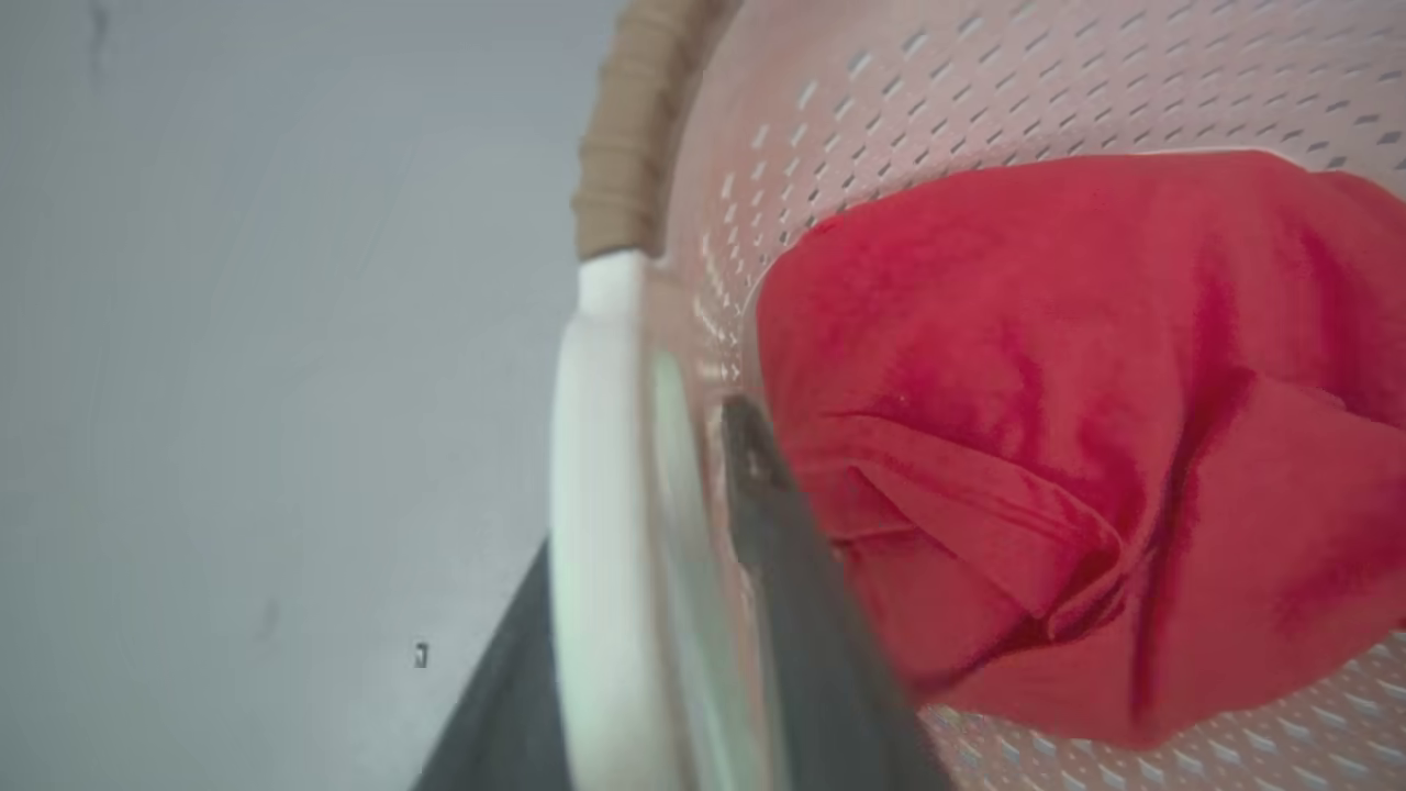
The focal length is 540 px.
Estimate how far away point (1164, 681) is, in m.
0.182
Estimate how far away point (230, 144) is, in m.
0.266
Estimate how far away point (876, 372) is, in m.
0.205
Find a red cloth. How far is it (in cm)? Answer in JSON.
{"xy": [1081, 342], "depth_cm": 19.4}
